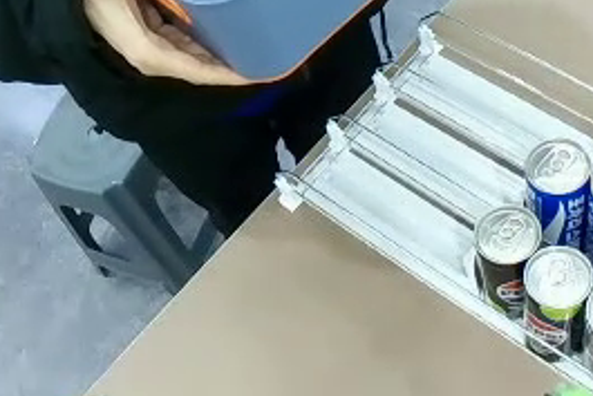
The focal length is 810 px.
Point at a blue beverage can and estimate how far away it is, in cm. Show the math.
Pixel: (558, 164)
Endpoints: (529, 193), (587, 193)
Apparent size = 587 - 529 = 58 px
Real size ~ 4.5 cm
Distance from the camera = focal length * real size / apparent size = 810 * 4.5 / 58 = 62.8 cm
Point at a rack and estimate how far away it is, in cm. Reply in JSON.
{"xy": [433, 146], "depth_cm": 79.4}
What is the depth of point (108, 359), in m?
1.732
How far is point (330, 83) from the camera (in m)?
1.014
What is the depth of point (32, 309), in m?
1.836
